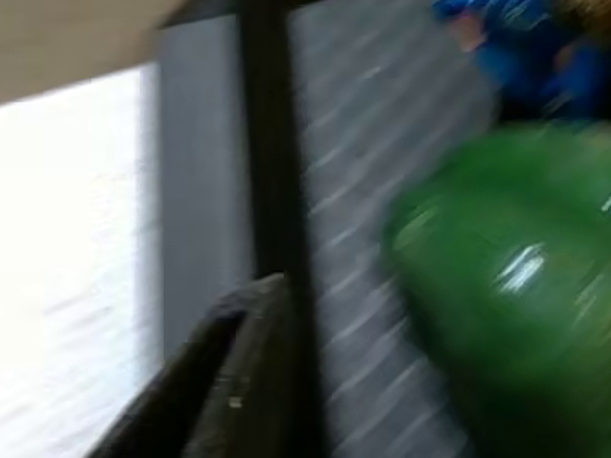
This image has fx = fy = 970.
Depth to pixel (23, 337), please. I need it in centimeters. 32.0
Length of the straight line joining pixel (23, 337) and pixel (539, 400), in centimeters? 18.3
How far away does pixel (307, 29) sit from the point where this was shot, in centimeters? 35.0
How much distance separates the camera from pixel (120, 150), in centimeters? 35.5
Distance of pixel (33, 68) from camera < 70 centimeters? yep
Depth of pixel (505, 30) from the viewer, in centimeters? 26.1
